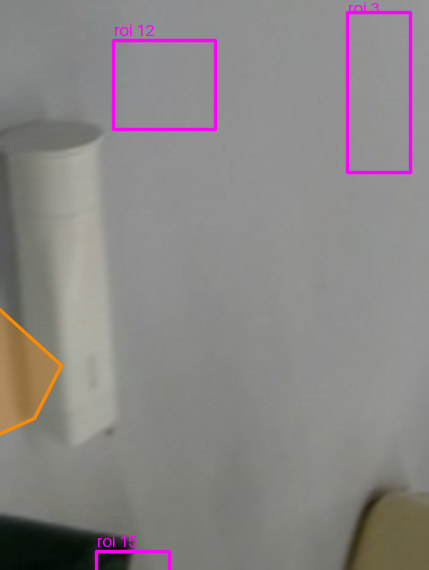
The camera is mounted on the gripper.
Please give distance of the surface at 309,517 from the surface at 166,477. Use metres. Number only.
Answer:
0.130
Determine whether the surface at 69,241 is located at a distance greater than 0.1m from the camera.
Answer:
Yes.
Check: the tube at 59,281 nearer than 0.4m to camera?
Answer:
Yes.
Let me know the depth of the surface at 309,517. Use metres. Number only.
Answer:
0.398
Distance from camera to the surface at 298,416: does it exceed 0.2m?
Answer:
Yes.
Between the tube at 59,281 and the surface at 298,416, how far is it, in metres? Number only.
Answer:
0.194
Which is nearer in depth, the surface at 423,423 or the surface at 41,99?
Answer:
surface at 41,99
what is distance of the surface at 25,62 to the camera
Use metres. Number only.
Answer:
0.188
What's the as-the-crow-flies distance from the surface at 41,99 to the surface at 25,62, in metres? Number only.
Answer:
0.012
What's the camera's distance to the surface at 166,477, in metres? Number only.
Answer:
0.292
